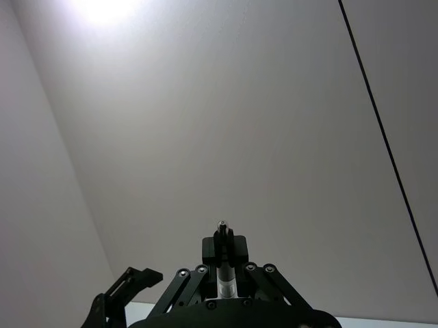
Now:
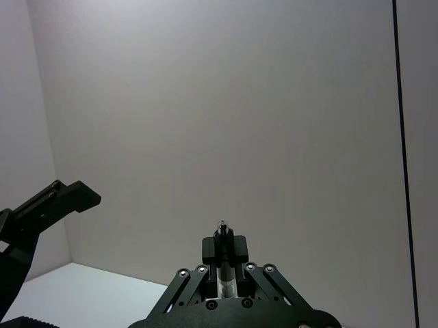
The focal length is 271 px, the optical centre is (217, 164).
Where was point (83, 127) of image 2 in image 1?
[110, 182]
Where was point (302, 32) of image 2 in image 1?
[282, 74]
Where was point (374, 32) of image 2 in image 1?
[341, 65]
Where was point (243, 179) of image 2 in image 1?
[261, 204]
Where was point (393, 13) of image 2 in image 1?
[353, 48]
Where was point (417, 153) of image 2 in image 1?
[403, 159]
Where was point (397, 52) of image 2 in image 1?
[365, 78]
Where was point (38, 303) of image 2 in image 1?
out of view
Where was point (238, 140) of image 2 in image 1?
[248, 172]
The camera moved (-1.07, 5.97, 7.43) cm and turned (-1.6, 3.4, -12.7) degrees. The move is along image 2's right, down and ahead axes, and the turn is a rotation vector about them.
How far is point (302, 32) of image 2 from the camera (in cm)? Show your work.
Match in image 1: (282, 74)
Lens distortion: small
Corrected for the turn = (282, 74) rotated by (1.6, -3.4, 12.7) degrees = (285, 82)
Parallax in y = 82 - 32 = 50 px
Pixels from centre = 82 - 164 = -82 px
Depth = (focal length * move down - pixels from centre * move ahead) / parallax = (271 * 5.97 - (-82) * 7.43) / 50 = (1617.87 - (-609.26)) / 50 = 2227.13 / 50 = 44.5 cm
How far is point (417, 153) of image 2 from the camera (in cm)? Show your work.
Match in image 1: (403, 159)
Lens distortion: small
Corrected for the turn = (403, 159) rotated by (1.6, -3.4, 12.7) degrees = (378, 190)
Parallax in x = 378 - 417 = -39 px
Pixels from centre = 378 - 217 = 161 px
Depth = (focal length * move right - pixels from centre * move ahead) / parallax = (271 * (-1.07) - 161 * 7.43) / (-39) = (-289.97 - 1196.23) / (-39) = -1486.2 / (-39) = 38.1 cm
